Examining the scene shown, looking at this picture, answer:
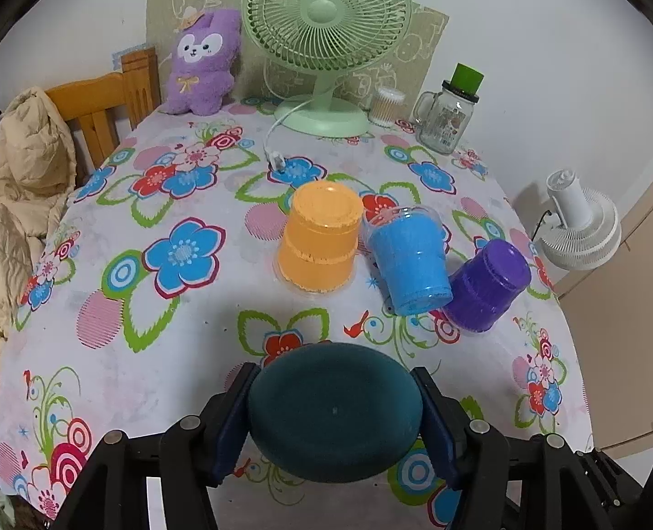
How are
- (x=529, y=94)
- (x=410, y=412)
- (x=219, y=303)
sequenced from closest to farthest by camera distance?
(x=410, y=412) → (x=219, y=303) → (x=529, y=94)

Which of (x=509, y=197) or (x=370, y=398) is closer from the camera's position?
(x=370, y=398)

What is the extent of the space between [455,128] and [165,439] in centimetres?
56.6

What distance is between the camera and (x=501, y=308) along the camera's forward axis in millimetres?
216

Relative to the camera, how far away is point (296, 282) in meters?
0.238

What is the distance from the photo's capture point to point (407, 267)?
222 mm

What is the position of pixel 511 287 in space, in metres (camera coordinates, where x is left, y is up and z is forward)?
(-0.153, -0.015, 0.196)

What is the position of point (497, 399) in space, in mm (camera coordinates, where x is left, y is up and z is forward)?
(-167, -126, 211)

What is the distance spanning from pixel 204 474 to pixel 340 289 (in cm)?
20.8

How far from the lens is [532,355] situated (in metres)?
0.248

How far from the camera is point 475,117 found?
55.0cm

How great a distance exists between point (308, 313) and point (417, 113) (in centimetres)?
53.6

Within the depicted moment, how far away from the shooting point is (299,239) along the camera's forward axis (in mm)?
206

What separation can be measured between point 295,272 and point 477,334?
0.192 m

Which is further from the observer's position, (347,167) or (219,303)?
(347,167)

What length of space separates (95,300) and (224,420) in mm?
228

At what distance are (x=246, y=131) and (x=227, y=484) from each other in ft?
1.511

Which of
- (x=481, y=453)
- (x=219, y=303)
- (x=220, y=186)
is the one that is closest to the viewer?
(x=481, y=453)

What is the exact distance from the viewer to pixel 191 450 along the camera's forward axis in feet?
0.202

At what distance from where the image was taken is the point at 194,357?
7.63 inches

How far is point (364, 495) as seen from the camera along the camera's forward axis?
0.493 feet

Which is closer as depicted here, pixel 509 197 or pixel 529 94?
pixel 529 94

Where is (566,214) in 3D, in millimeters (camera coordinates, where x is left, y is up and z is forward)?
(-643, 160, 545)
